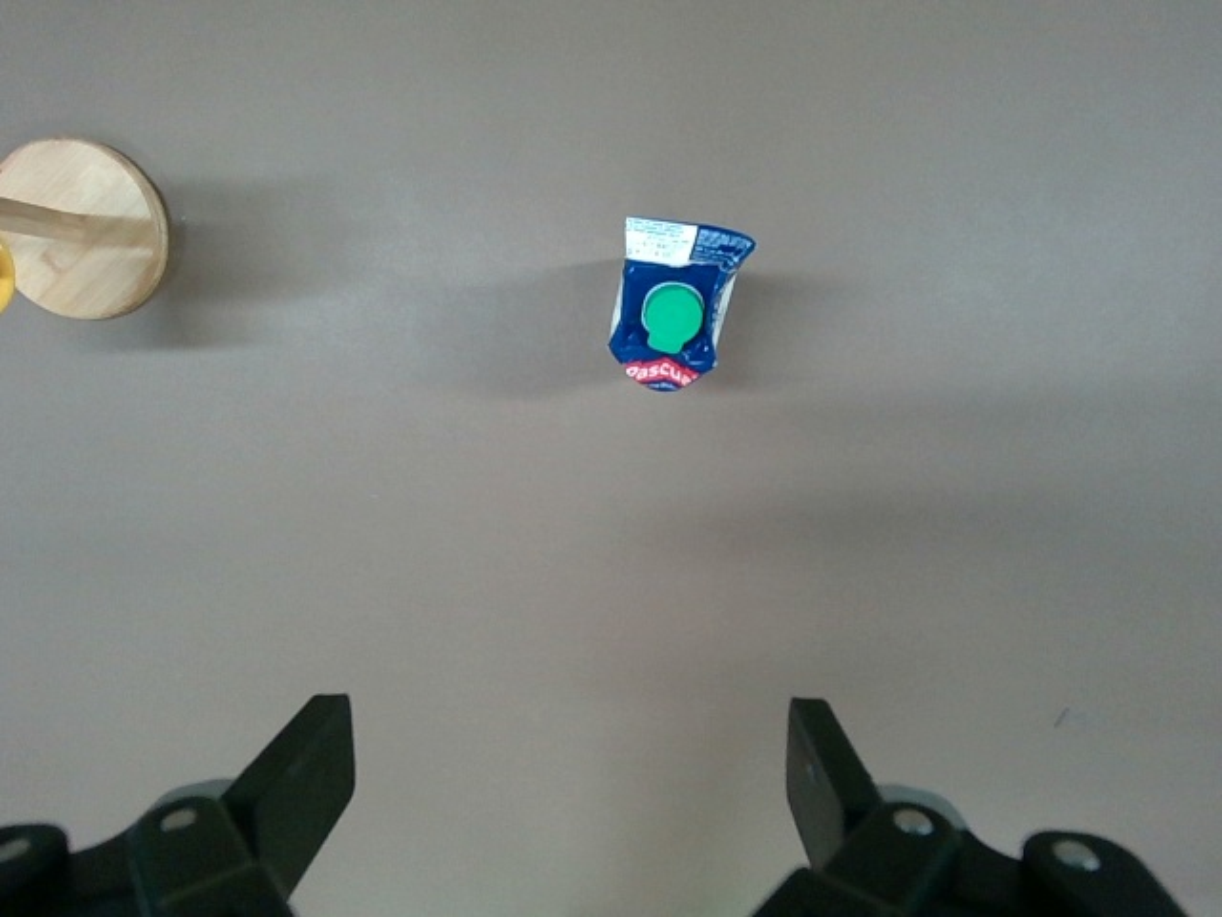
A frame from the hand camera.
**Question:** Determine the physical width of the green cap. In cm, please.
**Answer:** 3.3 centimetres

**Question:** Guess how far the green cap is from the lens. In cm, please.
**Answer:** 39.2 centimetres

